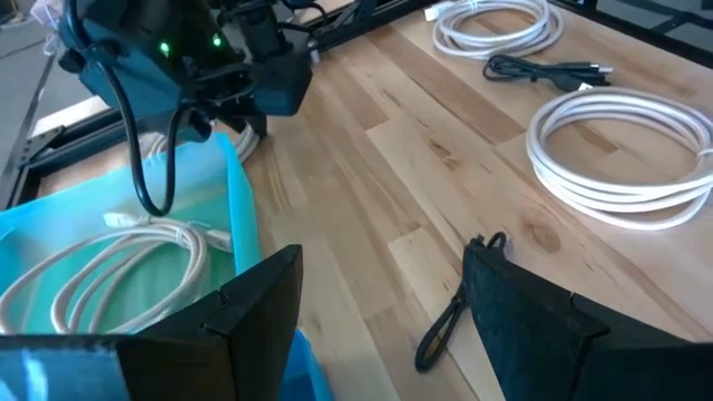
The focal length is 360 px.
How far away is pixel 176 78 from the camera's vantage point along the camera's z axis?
24.9 cm

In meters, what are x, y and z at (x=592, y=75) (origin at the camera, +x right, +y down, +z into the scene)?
(0.236, -0.130, 0.361)

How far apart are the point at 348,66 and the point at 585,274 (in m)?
0.398

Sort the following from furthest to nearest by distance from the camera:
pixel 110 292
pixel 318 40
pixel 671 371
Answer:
pixel 318 40 → pixel 110 292 → pixel 671 371

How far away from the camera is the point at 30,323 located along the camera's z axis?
33.6 cm

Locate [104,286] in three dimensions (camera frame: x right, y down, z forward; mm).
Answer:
(-245, 80, 343)

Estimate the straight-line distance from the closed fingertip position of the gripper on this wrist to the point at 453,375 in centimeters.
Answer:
16.8

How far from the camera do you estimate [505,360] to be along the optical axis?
0.084 metres

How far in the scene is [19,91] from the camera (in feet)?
9.658

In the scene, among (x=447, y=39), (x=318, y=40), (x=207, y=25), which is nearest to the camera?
(x=207, y=25)

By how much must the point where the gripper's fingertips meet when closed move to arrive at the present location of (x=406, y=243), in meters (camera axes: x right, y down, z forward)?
(0.030, 0.015, 0.200)

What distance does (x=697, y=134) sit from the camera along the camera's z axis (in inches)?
11.47

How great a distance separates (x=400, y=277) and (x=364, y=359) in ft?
0.223

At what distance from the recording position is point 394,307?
276mm

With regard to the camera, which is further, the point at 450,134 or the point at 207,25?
the point at 450,134

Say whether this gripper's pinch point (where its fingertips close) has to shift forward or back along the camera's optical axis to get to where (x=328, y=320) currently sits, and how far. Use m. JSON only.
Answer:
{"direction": "forward", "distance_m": 0.172}

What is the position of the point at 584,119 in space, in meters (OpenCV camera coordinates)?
(0.222, -0.083, 0.352)

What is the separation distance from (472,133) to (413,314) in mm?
203

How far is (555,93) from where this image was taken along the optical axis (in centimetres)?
38.4

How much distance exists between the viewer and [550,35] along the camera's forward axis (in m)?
0.450

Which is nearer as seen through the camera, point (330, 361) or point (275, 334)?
point (275, 334)

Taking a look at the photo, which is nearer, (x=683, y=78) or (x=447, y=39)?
(x=683, y=78)

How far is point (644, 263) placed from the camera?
0.837 ft

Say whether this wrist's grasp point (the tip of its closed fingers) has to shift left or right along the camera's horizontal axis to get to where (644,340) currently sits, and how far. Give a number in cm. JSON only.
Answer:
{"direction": "right", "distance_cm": 3.5}

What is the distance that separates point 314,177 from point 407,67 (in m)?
0.211

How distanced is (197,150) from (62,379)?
0.355 metres

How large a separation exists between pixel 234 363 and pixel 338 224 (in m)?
0.280
